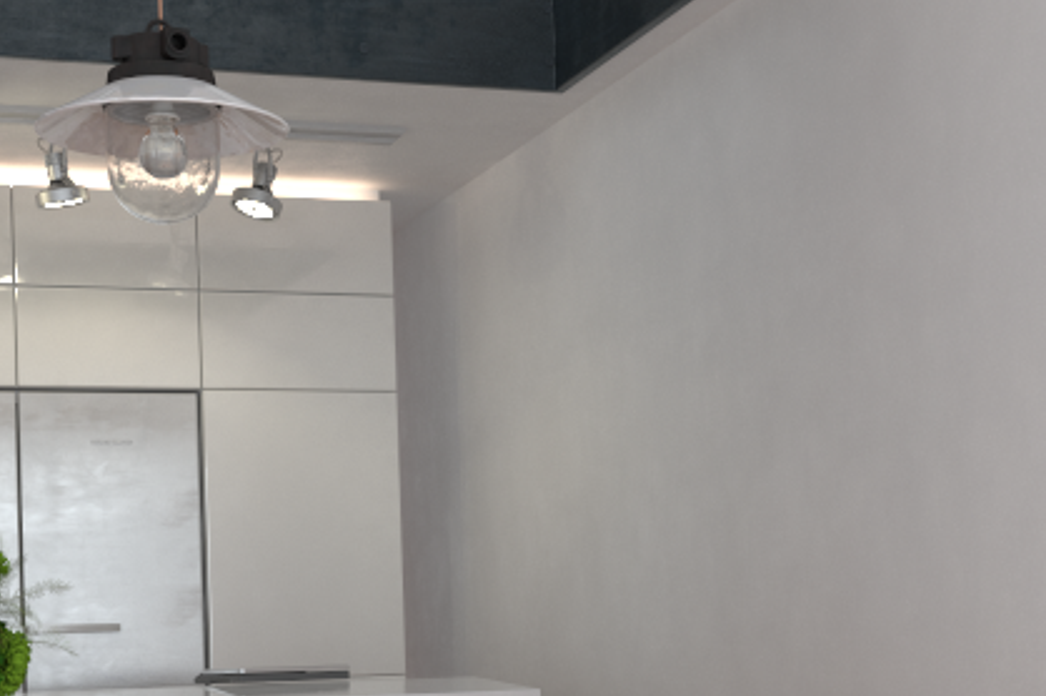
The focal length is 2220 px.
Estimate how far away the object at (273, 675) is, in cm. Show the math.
Opposite edges: (195, 676), (350, 673)
True size ≈ 39.9 cm
Apparent size = √((350 - 195)² + (676 - 673)²) = 155 px
Depth = focal length · true size / apparent size = 2220 · 39.9 / 155 = 571.5 cm
